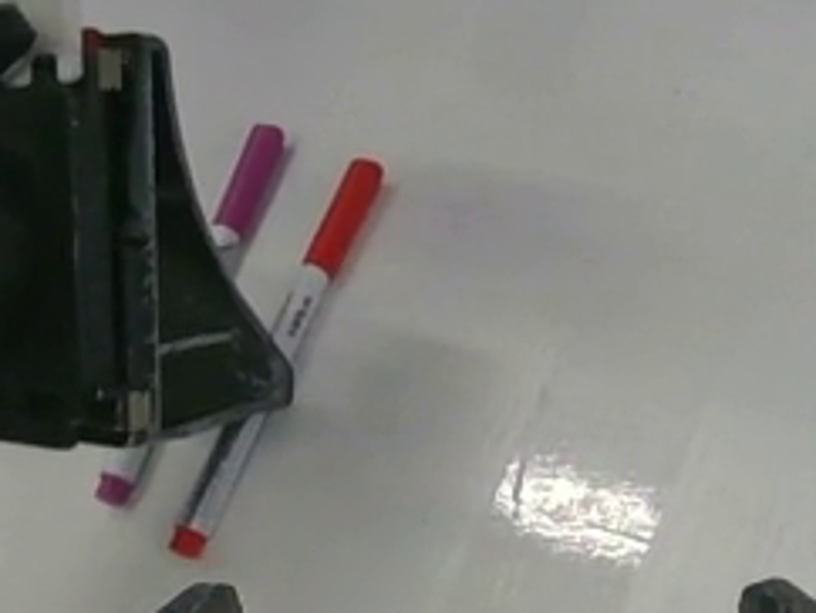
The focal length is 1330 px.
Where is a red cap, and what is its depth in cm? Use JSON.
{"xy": [359, 190], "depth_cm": 43.0}
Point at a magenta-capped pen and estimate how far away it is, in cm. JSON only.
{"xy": [254, 180], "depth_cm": 44.6}
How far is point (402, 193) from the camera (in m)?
0.436
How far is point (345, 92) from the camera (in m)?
0.462
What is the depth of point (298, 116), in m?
0.463
